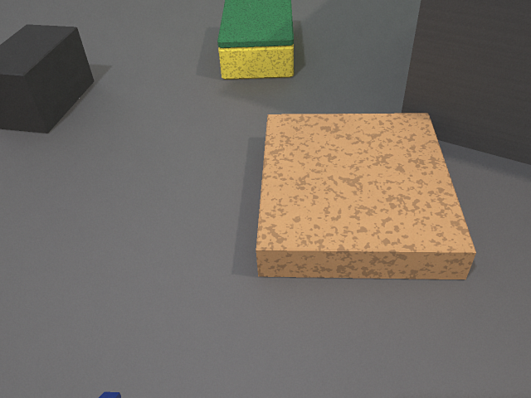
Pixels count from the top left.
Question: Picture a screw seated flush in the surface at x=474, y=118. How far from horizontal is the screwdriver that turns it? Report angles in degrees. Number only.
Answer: 0

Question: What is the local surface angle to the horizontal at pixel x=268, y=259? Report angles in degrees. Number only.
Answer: 90

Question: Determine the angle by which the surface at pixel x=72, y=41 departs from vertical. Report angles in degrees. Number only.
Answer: 0

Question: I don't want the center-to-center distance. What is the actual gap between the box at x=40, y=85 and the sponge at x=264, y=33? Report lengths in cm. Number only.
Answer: 10.3

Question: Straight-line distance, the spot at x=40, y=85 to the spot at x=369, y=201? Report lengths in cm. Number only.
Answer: 23.3

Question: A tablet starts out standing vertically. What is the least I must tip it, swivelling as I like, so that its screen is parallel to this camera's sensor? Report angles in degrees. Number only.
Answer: 43

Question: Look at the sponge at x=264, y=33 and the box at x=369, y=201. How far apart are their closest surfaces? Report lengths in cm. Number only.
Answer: 8.1

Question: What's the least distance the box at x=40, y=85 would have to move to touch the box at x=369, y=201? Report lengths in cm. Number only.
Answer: 15.5

